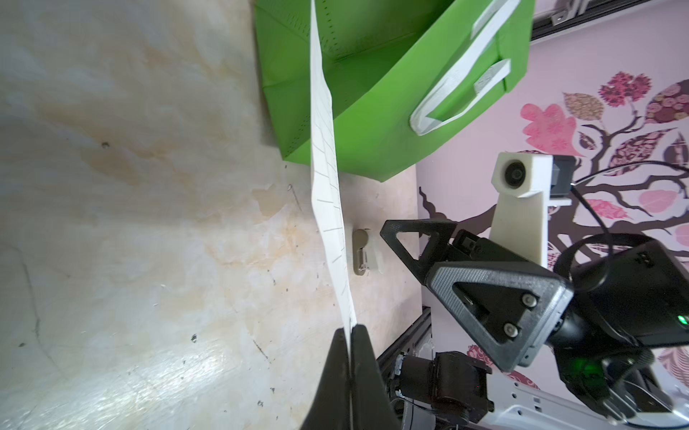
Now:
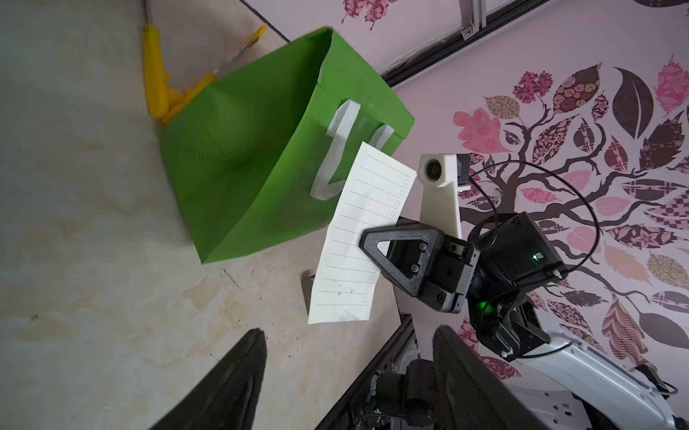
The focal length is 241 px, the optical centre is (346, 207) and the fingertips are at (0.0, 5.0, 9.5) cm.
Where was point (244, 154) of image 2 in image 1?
[355, 42]
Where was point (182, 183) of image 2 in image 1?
[273, 64]
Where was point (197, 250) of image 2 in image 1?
[278, 145]
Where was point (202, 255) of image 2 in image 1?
[284, 151]
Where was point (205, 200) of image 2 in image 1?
[293, 91]
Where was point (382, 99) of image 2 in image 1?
[518, 20]
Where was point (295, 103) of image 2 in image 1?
out of view
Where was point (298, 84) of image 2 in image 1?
out of view
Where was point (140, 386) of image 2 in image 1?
[200, 276]
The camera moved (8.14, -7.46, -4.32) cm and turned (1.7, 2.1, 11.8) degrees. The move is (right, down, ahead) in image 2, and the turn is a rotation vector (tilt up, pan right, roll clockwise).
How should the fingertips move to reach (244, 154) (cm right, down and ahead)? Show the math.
Match in image 1: (355, 42)
Lens distortion: small
With the camera's turn undone = (355, 42) rotated by (-1.7, -2.1, -11.8) degrees = (314, 54)
Parallax in y = 54 − 154 = -100 px
Pixels from centre = 54 − 207 = -153 px
Depth = (focal length × move down − pixels from centre × move ahead) / parallax = (241 × (-7.46) − (-153) × (-4.32)) / (-100) = (-1797.86 − 660.96) / (-100) = -2458.82 / (-100) = 24.6 cm
Right of the camera ≈ -10.4 cm
Down from the camera ≈ -5.1 cm
Offset = (right, down, depth) − fingertips = (-10.4, -5.1, 24.6) − (0.0, 5.0, 9.5) = (-10.4, -10.1, 15.1) cm
If I closed now, would that point be between the fingertips? no
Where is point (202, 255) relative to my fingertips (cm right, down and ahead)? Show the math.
Match in image 1: (284, 151)
Lens distortion: small
With the camera's turn undone = (284, 151) rotated by (-1.7, -2.1, -11.8) degrees = (265, 173)
Parallax in y = 173 − 255 = -82 px
Pixels from centre = 173 − 207 = -34 px
Depth = (focal length × move down − pixels from centre × move ahead) / parallax = (241 × (-7.46) − (-34) × (-4.32)) / (-82) = (-1797.86 − 146.88) / (-82) = -1944.74 / (-82) = 23.7 cm
Right of the camera ≈ -14.1 cm
Down from the camera ≈ 4.5 cm
Offset = (right, down, depth) − fingertips = (-14.1, 4.5, 23.7) − (0.0, 5.0, 9.5) = (-14.1, -0.5, 14.2) cm
If I closed now, would that point be between the fingertips? no
